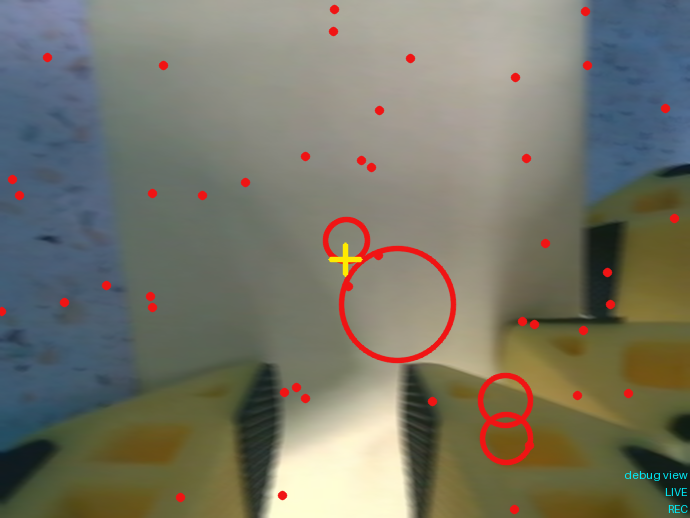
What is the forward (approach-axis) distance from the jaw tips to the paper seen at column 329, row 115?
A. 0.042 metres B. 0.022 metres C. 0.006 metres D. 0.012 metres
B. 0.022 metres
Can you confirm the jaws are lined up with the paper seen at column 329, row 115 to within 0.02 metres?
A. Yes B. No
B. No
